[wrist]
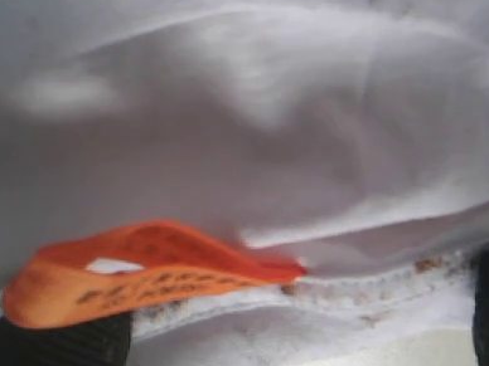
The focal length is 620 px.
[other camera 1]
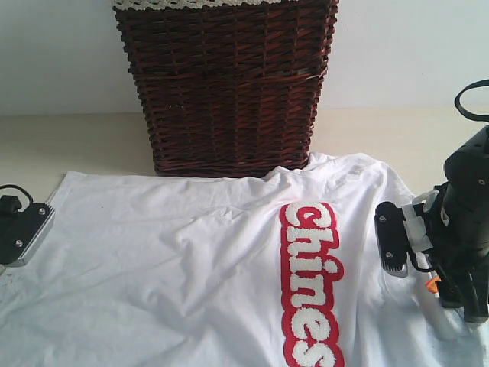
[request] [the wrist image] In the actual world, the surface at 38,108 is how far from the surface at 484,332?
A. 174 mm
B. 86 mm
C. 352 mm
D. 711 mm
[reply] B
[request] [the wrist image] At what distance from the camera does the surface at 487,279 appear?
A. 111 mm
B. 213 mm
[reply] A
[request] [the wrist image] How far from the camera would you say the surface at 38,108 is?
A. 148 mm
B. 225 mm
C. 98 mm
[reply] C
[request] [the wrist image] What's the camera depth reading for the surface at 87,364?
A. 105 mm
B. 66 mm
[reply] A
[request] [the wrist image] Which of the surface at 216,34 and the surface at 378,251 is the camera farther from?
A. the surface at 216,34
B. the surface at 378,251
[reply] B
